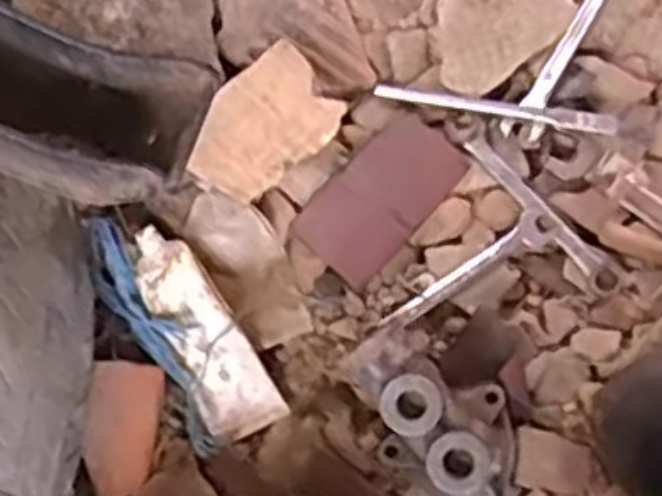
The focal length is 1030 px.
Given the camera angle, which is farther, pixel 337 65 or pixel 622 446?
pixel 337 65

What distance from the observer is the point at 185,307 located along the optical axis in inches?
21.91

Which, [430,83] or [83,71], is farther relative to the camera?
[430,83]

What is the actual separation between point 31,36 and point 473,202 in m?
0.28

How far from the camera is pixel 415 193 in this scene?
23.78 inches

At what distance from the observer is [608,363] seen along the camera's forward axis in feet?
1.92

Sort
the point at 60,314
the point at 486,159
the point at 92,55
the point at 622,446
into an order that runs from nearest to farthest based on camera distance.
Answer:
1. the point at 92,55
2. the point at 60,314
3. the point at 622,446
4. the point at 486,159

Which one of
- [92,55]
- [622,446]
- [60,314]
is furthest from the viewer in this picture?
[622,446]

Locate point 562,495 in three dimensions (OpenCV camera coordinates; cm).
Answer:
(13.1, 14.0, 58.1)

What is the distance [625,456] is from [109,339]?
28.8 cm

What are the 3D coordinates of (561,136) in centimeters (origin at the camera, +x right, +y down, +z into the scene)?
(13.4, -6.5, 59.9)

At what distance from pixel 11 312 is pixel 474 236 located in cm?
27.2

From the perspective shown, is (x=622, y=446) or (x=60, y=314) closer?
(x=60, y=314)

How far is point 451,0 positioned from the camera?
61.8 cm

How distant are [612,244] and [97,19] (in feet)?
1.07

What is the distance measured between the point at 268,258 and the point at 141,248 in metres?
0.07

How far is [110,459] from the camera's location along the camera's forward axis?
1.826 ft

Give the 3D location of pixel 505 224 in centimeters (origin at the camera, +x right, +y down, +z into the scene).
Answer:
(10.3, -1.4, 60.5)

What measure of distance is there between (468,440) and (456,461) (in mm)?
13

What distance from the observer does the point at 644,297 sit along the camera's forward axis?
598mm

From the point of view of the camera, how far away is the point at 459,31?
0.61 meters

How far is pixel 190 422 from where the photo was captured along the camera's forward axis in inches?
22.56

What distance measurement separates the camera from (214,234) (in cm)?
57.9
